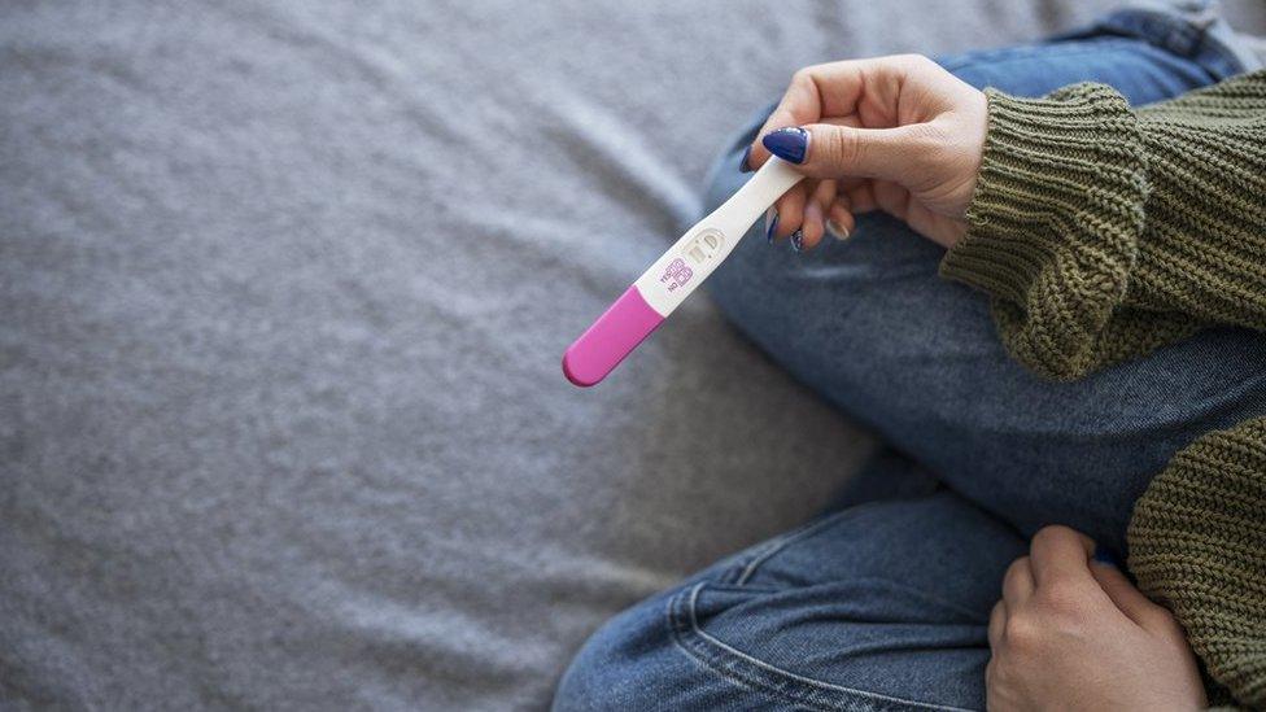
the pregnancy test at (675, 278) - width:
0.7 inches
